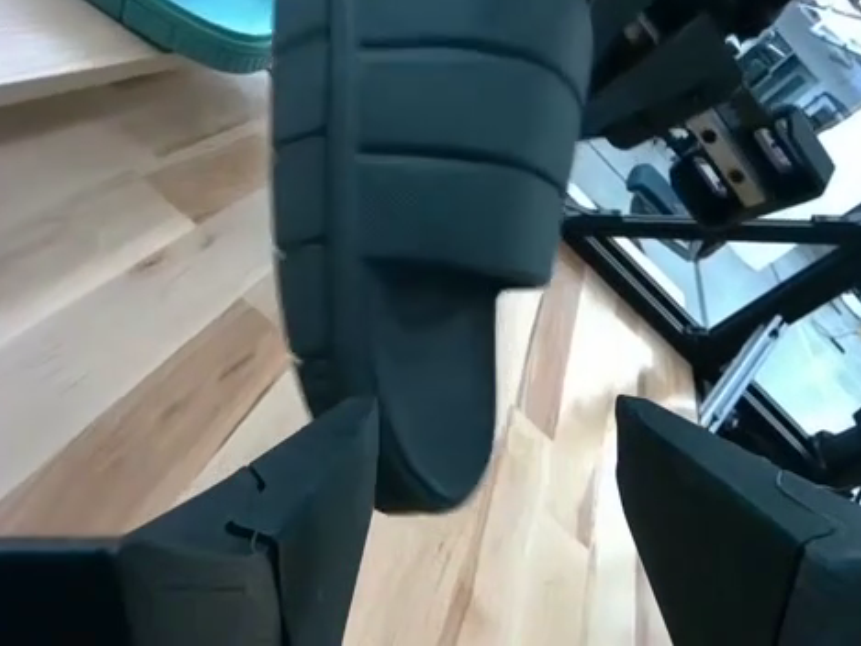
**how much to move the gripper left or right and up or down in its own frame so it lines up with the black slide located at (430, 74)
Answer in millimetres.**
15 millimeters left / 61 millimeters up

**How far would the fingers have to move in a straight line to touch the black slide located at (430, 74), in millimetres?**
71 millimeters

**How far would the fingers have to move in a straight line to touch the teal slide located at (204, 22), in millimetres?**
295 millimeters

